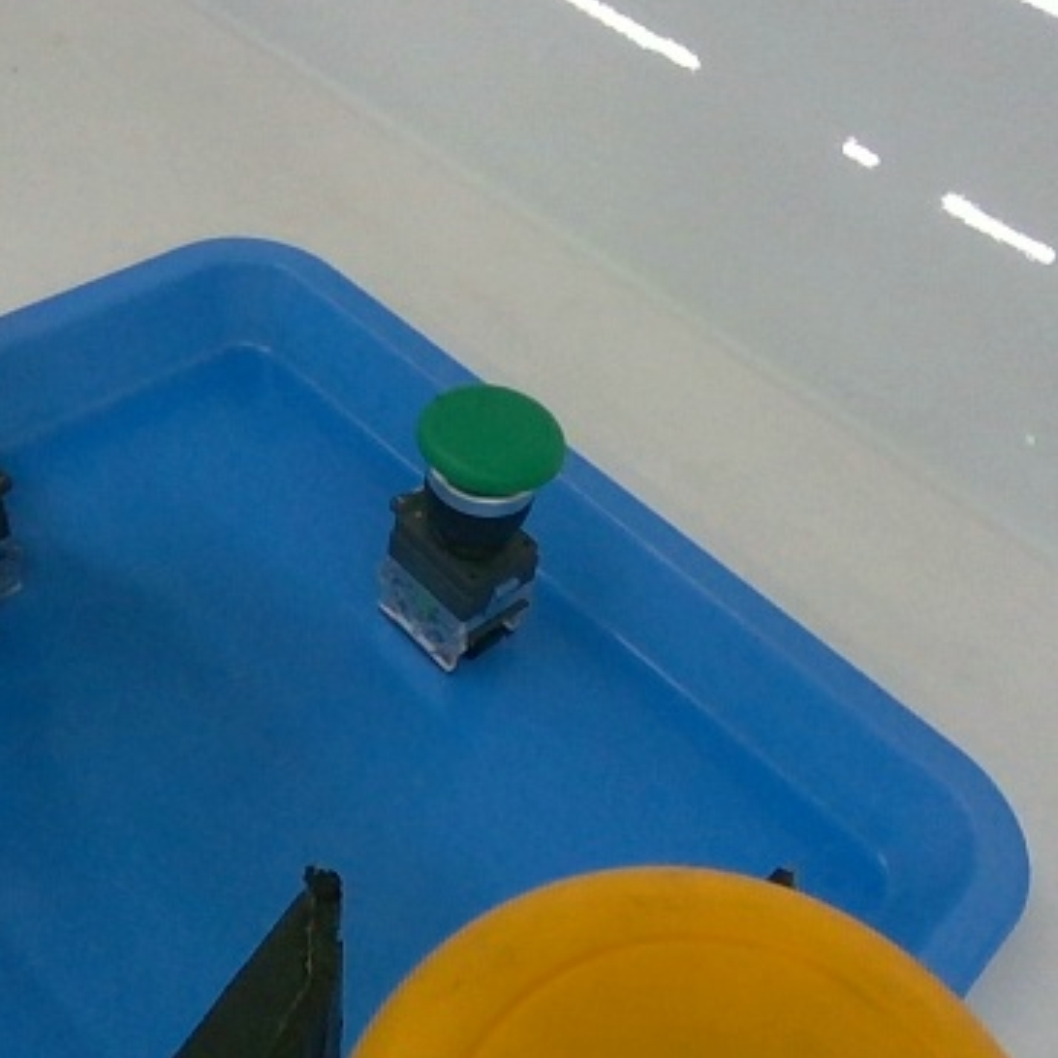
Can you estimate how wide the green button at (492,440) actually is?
36 mm
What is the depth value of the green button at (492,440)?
291 mm
